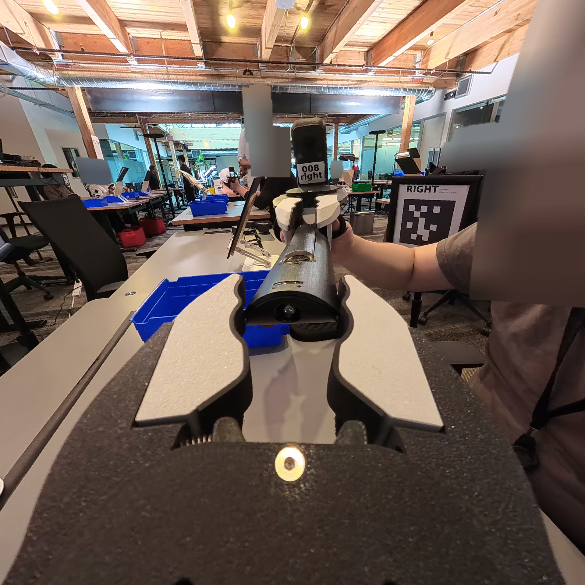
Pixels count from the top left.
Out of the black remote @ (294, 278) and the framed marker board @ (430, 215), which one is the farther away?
framed marker board

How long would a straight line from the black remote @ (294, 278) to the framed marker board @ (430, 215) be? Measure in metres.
0.83

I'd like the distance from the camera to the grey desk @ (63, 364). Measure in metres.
0.50

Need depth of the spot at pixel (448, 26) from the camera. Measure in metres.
4.24

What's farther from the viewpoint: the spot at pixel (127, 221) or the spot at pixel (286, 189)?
spot at pixel (127, 221)

